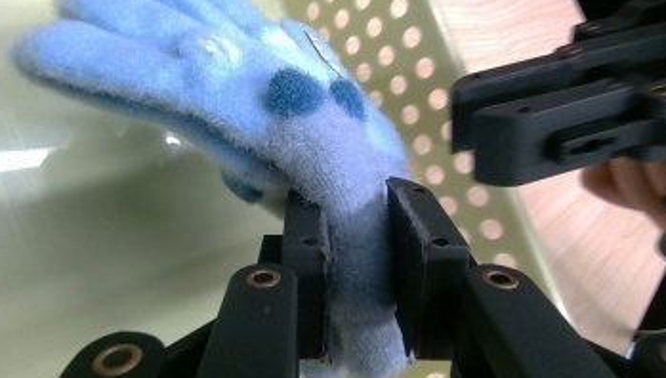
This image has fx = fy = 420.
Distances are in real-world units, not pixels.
measured distance the spot at [6, 73] to the spot at [493, 56] = 36.4 centimetres.
the spot at [224, 266] z distance from camera = 17.7 centimetres.
measured depth of the spot at [560, 130] = 11.5 centimetres.
the spot at [256, 254] depth from viewpoint = 18.7 centimetres.
